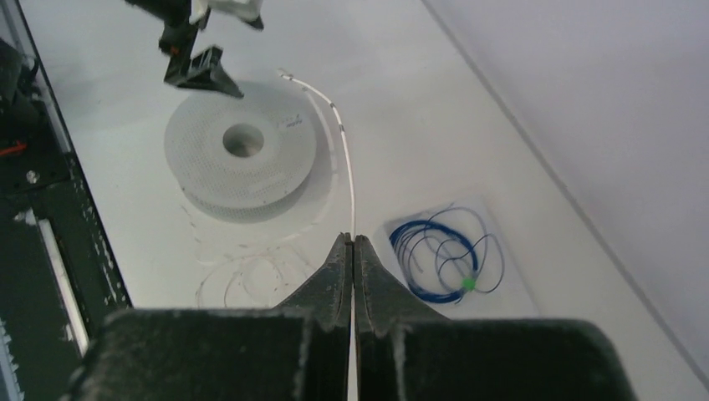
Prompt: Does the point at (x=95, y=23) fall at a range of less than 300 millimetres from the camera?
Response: No

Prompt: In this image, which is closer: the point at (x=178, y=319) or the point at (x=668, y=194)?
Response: The point at (x=178, y=319)

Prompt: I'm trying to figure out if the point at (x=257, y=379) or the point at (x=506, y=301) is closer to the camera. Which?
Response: The point at (x=257, y=379)

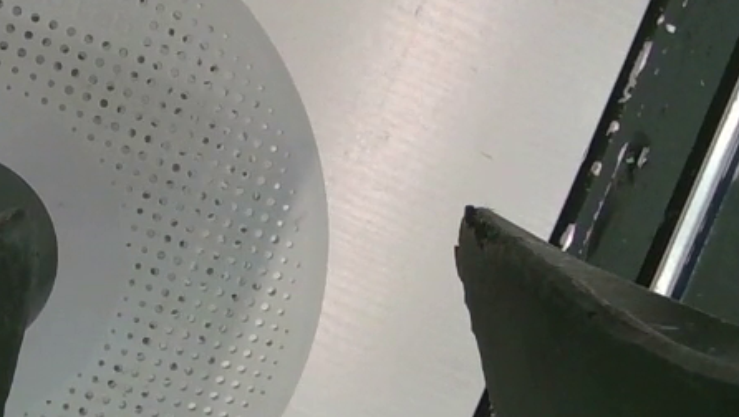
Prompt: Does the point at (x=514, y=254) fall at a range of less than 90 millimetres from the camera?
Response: No

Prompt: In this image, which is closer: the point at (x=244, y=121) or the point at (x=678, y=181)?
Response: The point at (x=244, y=121)

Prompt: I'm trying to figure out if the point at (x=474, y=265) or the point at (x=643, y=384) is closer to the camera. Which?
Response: The point at (x=643, y=384)

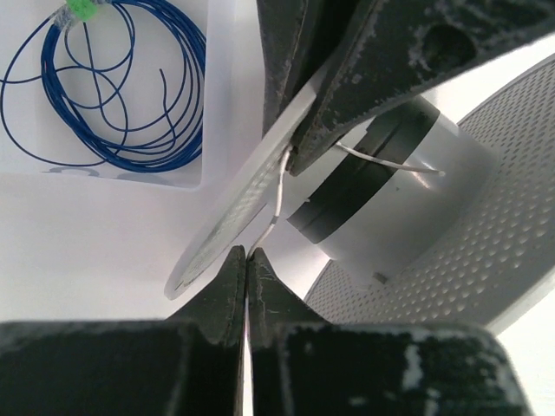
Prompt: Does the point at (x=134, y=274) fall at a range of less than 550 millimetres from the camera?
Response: Yes

